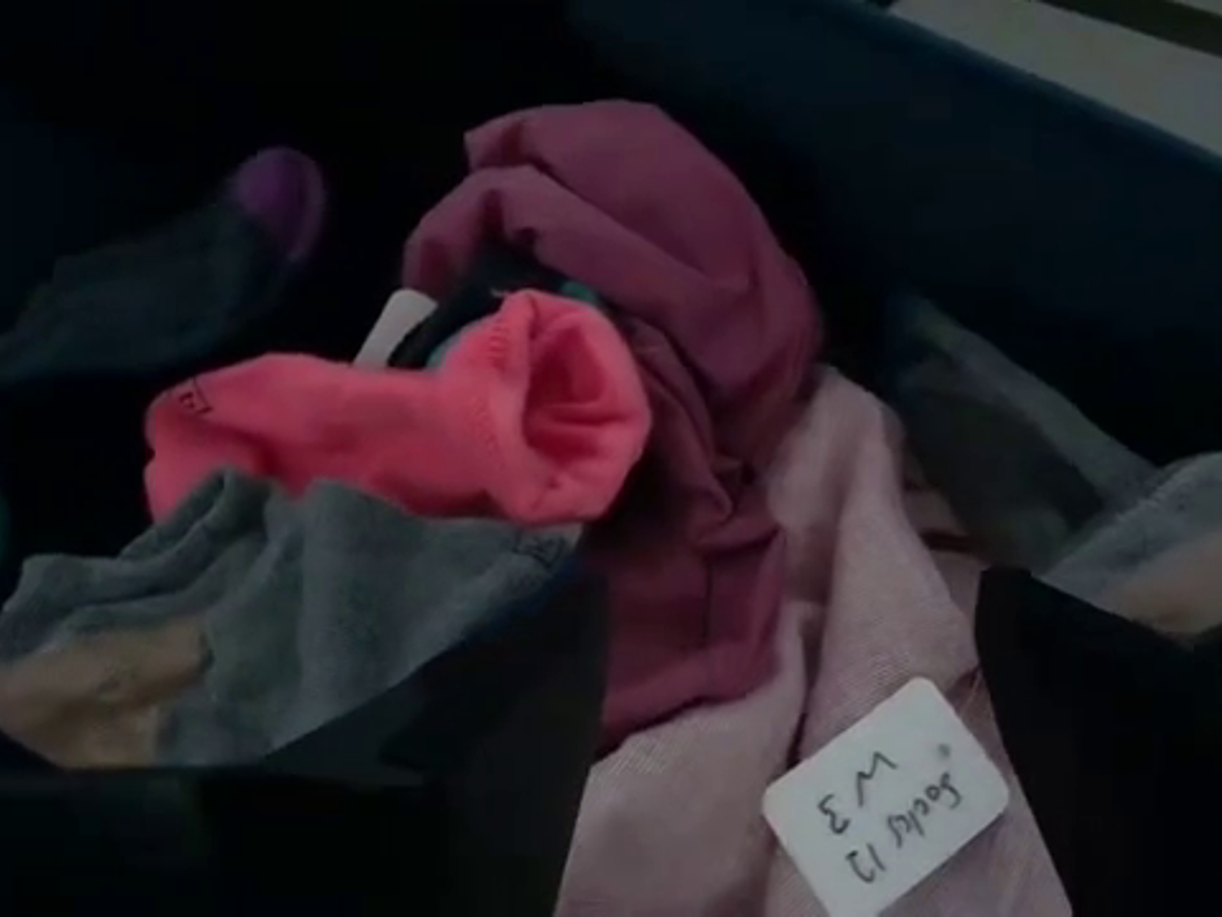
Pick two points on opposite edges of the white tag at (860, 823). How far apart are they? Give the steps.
Actual size ≈ 4.8 cm
Endpoints: (798, 870), (973, 739)
Size in pixels = √((973 - 798)² + (870 - 739)²) = 219 px
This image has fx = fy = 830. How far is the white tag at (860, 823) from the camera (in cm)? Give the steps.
Distance from the camera = focal length × actual size / size in pixels = 830 × 4.8 / 219 = 18.2 cm
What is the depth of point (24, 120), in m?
0.25
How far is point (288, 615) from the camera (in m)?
0.19
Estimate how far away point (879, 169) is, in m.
0.23
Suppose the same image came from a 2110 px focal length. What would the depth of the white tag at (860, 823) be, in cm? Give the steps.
Distance from the camera = focal length × actual size / size in pixels = 2110 × 4.8 / 219 = 46.2 cm
